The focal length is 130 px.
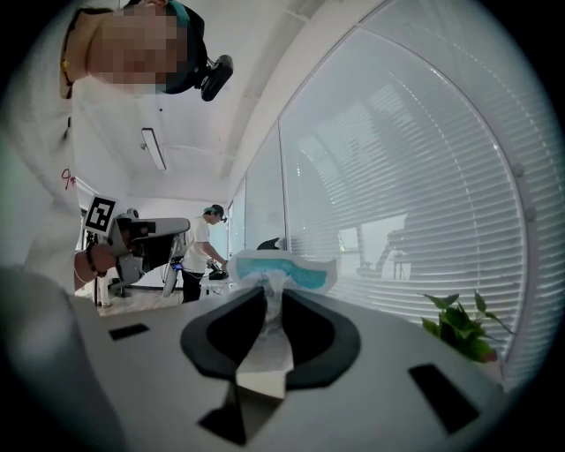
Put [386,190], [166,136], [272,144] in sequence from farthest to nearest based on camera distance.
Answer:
1. [166,136]
2. [272,144]
3. [386,190]

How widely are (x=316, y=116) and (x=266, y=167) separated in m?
0.777

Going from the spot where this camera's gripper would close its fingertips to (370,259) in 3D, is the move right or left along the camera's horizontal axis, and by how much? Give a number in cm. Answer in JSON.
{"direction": "right", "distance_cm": 36.6}

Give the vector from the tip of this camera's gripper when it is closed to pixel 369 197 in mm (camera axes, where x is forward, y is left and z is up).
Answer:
(355, -369, 164)

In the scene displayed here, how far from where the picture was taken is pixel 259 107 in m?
1.676

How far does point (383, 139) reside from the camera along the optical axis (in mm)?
386

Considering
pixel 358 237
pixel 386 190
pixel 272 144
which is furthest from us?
pixel 272 144

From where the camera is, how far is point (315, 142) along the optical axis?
726 millimetres

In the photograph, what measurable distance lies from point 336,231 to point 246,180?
1808 millimetres

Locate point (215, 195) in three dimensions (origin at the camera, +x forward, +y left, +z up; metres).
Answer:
(3.772, 1.887, 0.905)

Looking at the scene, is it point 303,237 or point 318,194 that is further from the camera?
point 303,237

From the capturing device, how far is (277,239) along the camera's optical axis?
85.5 centimetres

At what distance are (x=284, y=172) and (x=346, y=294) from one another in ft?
3.062

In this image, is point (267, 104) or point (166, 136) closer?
point (267, 104)

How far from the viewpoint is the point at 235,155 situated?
300.8cm

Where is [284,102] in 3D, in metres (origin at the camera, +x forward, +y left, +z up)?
(1.048, -0.066, 1.221)

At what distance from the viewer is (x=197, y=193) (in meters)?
3.511

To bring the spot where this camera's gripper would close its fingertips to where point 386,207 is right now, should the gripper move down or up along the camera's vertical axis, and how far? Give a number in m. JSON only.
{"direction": "up", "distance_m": 0.116}

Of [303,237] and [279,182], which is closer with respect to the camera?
[303,237]

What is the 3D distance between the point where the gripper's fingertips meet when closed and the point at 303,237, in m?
0.734

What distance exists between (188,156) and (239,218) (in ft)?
7.302

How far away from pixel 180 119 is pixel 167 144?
0.790 m

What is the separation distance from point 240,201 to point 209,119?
5.567 ft

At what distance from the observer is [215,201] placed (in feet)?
12.313

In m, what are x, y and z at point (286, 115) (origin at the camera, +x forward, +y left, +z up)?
(1.039, -0.078, 1.035)

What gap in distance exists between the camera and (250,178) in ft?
6.202

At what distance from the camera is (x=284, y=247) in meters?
0.954
